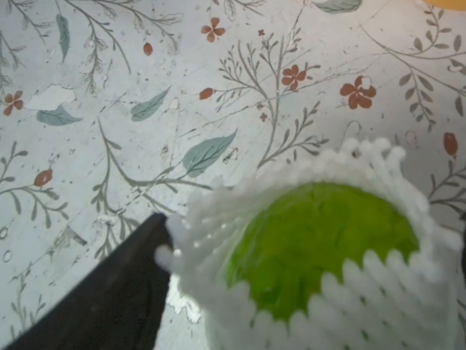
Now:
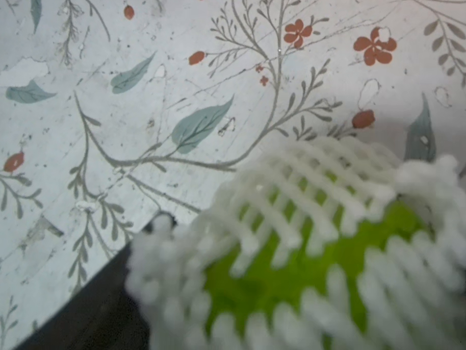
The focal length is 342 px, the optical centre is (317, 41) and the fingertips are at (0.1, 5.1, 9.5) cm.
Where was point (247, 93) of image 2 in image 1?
[248, 127]
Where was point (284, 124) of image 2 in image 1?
[279, 156]
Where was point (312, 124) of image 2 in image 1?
[303, 157]
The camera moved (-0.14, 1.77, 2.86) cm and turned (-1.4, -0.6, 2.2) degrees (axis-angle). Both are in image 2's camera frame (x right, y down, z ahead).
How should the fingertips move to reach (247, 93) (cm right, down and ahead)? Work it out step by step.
Same point in image 1: (248, 127)
Lens distortion: small, but non-square pixels can throw off triangulation
Estimated depth ≈ 15.4 cm
Right of the camera = (x - centre x) * depth / focal length = (247 - 317) * 15.4 / 342 = -3.2 cm
Down from the camera = (y - centre y) * depth / focal length = (93 - 41) * 15.4 / 342 = 2.3 cm
From the fingertips = (right, down, depth) - fingertips = (-3.2, 2.3, 15.4) - (0.1, 5.1, 9.5) = (-3.3, -2.8, 5.9) cm
Would closing now pinch that exact spot? no
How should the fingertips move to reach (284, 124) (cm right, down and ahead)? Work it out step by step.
Same point in image 1: (279, 156)
Lens distortion: small, but non-square pixels can throw off triangulation
Estimated depth ≈ 14.6 cm
Right of the camera ≈ -1.4 cm
Down from the camera ≈ 3.3 cm
From the fingertips = (right, down, depth) - fingertips = (-1.4, 3.3, 14.6) - (0.1, 5.1, 9.5) = (-1.5, -1.8, 5.1) cm
Would closing now pinch that exact spot? no
